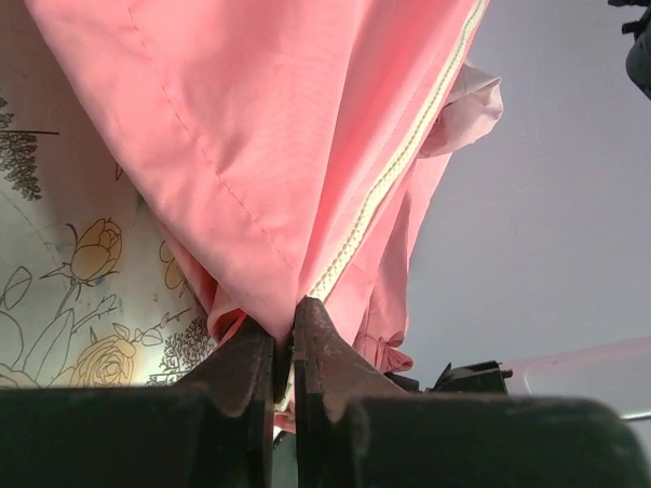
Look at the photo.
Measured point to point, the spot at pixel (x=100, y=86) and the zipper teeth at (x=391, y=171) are 12 centimetres apart.
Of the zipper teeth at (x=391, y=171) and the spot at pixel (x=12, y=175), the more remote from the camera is the zipper teeth at (x=391, y=171).
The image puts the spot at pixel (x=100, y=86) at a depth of 10 centimetres.
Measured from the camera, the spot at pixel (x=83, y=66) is 9 centimetres away.
